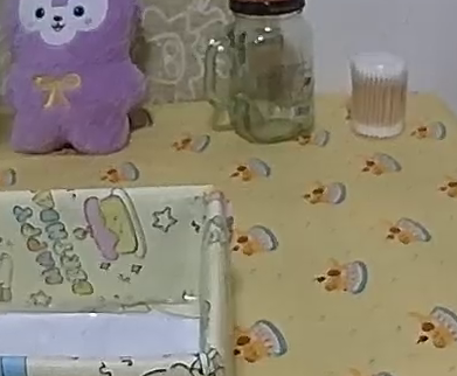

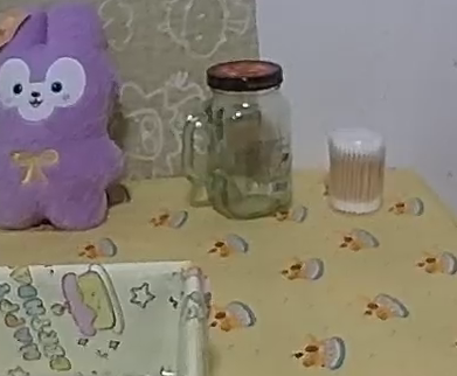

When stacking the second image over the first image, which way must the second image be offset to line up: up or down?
up
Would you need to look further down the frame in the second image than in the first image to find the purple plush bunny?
yes
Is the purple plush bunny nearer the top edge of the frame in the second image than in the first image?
no
